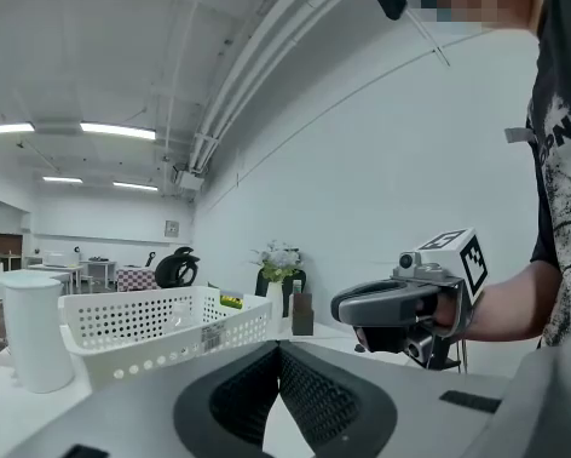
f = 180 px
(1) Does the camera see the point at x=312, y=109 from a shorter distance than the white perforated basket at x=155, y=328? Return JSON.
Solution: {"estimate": false}
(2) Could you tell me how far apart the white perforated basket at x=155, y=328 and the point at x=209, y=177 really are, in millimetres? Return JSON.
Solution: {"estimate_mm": 4574}
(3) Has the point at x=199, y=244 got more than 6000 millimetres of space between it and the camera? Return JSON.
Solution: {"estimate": false}
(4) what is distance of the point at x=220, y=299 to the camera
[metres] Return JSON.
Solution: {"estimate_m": 0.435}
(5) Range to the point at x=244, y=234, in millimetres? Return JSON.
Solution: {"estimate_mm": 2209}
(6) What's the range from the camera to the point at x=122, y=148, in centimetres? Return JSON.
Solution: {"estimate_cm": 328.2}
